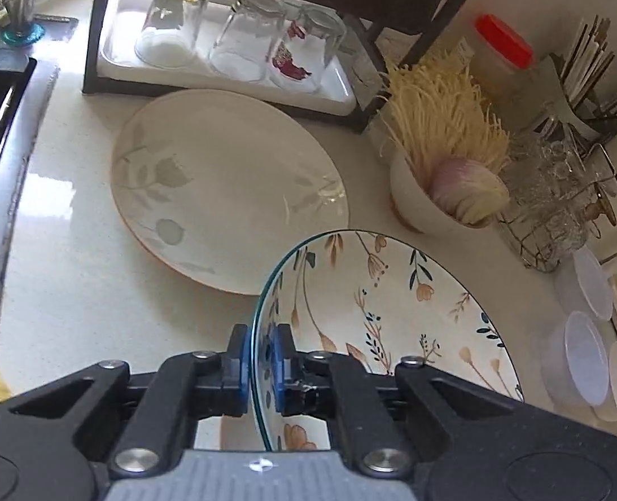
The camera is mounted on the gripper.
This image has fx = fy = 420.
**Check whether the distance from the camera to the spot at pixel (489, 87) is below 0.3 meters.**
No.

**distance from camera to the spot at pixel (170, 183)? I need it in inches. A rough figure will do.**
12 inches or so.

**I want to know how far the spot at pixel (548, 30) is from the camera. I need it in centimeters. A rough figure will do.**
Estimated at 52 centimeters.

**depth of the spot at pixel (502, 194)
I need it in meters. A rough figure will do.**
The spot at pixel (502, 194) sits about 0.35 meters away.

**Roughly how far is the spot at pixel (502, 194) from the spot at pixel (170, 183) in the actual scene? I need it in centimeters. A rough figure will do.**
Just about 28 centimeters.

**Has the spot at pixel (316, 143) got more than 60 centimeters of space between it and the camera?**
No.

